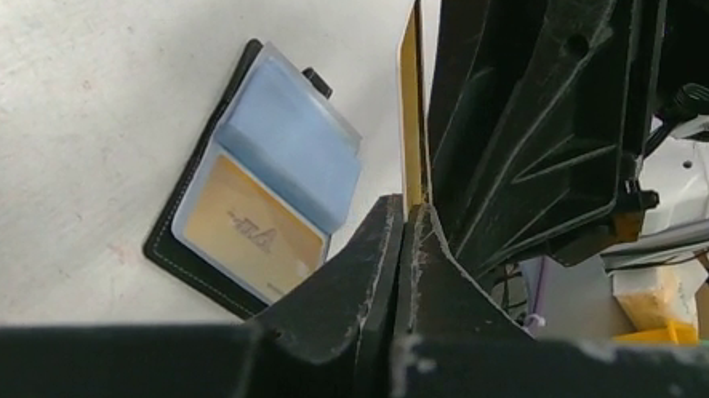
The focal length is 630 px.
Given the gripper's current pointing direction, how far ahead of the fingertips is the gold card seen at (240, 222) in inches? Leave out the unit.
3.5
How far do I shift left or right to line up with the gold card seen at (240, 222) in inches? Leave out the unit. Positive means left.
3.6
